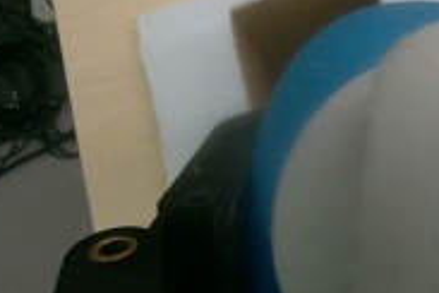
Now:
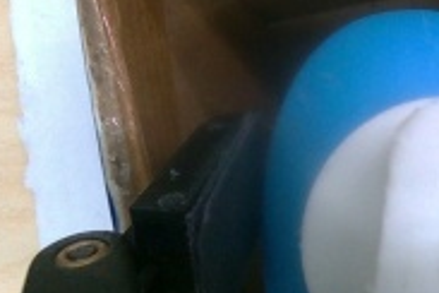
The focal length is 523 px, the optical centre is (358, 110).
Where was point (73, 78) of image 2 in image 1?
hidden
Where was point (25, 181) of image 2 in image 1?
hidden
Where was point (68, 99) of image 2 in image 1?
hidden
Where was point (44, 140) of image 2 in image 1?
hidden
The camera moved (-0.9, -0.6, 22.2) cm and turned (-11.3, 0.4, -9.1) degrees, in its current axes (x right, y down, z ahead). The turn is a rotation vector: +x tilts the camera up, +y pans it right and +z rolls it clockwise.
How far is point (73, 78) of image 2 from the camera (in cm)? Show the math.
Same point in image 1: hidden, so can't triangulate
Estimated depth ≈ 25.6 cm
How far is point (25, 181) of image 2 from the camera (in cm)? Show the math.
Same point in image 1: hidden, so can't triangulate
Estimated depth ≈ 26.2 cm
